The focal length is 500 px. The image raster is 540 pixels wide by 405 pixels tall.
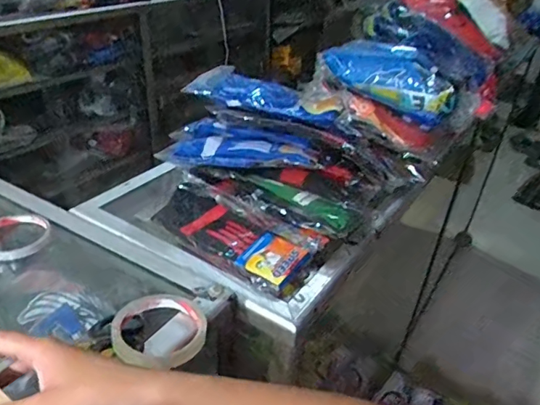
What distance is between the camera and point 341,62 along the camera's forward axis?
3.134 feet

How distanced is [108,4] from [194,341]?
74.76 inches

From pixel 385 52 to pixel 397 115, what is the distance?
12.3 centimetres

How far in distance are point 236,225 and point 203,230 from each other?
0.045 meters

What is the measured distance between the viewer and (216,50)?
99.89 inches

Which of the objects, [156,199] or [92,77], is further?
[92,77]

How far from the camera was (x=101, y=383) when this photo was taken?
0.331m

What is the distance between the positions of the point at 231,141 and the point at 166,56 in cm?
174.6

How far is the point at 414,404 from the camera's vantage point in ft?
4.442

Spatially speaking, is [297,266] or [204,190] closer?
[297,266]

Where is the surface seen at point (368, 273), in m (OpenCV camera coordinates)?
(0.307, 0.221, 1.545)

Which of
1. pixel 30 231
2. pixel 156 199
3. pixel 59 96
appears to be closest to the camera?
pixel 30 231

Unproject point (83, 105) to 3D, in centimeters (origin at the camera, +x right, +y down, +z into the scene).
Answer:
(-79.0, -41.0, 209.5)

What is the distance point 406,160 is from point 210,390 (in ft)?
1.937

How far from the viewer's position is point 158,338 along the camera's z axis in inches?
20.38

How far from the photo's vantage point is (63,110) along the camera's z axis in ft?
6.629

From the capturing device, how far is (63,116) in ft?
6.623

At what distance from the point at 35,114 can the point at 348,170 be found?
63.12 inches

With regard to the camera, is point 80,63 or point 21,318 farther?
point 80,63

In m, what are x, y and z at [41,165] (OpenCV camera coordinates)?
(-0.920, -0.147, 1.991)

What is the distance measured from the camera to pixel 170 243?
0.643 m

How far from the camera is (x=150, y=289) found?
0.585m

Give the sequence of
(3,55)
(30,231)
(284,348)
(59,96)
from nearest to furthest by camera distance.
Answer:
(284,348) → (30,231) → (3,55) → (59,96)
